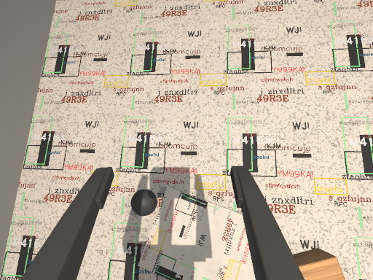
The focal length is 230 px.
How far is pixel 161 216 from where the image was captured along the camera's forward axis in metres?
0.372

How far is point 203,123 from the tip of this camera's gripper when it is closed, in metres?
0.309

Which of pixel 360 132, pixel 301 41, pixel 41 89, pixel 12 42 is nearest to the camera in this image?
pixel 360 132

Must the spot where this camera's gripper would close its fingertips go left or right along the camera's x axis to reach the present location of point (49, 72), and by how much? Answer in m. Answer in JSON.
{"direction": "left", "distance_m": 0.279}

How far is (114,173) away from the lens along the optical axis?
16.79 inches

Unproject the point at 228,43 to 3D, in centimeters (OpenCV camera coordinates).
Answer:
(8.2, -19.0, 46.2)

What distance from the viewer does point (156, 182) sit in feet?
1.358

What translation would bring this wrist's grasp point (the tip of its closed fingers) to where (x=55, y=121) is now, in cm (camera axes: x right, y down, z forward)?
(-25.1, -5.3, 33.8)

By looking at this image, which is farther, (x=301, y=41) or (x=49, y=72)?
(x=49, y=72)

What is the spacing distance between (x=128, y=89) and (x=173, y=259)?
12.34 inches

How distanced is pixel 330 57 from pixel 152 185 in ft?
1.308

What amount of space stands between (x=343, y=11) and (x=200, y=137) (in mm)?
368

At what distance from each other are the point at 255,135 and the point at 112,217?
0.288 metres

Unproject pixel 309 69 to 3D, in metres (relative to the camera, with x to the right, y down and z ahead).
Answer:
(0.227, -0.129, 0.431)

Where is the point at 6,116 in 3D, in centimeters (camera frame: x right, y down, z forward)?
(-91.1, -11.6, 119.1)

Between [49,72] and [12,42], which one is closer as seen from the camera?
[49,72]

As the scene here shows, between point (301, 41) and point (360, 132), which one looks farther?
point (301, 41)

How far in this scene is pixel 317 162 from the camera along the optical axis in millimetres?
392

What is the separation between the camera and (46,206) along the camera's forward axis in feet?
1.398

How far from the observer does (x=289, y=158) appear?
39.8cm

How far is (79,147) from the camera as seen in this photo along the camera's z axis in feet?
1.464

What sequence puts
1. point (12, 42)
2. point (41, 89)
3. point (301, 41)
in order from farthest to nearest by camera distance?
point (12, 42) → point (41, 89) → point (301, 41)

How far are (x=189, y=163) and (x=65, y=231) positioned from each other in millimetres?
328

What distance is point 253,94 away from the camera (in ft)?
1.417

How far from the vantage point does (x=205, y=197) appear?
1.307ft

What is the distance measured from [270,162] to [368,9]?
13.85 inches
